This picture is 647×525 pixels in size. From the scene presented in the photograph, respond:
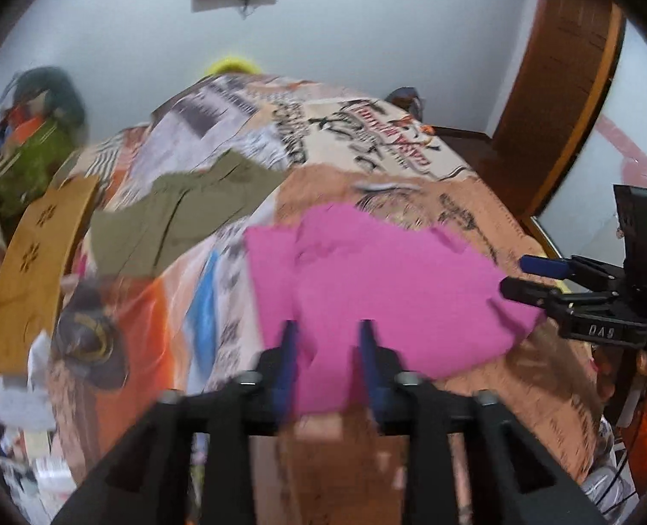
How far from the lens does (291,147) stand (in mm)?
382

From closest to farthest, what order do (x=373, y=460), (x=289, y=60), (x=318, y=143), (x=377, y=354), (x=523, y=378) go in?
1. (x=377, y=354)
2. (x=373, y=460)
3. (x=523, y=378)
4. (x=318, y=143)
5. (x=289, y=60)

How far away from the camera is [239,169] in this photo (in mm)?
400

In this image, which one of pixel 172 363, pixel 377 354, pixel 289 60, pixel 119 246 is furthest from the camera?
pixel 289 60

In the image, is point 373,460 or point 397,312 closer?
point 373,460

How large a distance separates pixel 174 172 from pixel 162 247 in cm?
16.4

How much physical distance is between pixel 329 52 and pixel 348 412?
1578 millimetres

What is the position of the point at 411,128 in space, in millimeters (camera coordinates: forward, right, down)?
(510, 194, -299)

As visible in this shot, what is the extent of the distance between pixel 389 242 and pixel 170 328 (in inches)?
9.44

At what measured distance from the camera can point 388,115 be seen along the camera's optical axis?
541 millimetres

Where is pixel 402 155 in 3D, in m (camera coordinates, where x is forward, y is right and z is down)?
(0.455, 0.149, -0.202)

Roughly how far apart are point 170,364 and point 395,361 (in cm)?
23.7

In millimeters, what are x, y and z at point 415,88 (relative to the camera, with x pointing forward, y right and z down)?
(1306, 565, -1084)

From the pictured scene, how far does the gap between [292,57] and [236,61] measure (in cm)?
30.1

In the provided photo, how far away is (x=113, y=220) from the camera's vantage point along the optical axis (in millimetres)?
321

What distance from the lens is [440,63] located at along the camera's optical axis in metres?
1.264

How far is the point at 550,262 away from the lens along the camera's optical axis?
180mm

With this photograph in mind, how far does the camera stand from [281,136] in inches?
18.94

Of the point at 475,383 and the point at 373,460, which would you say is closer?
the point at 373,460

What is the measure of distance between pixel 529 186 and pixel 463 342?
2.133 metres

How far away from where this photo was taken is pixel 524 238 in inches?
13.85

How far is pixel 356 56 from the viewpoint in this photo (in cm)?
116.1

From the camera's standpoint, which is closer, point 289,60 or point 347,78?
point 289,60
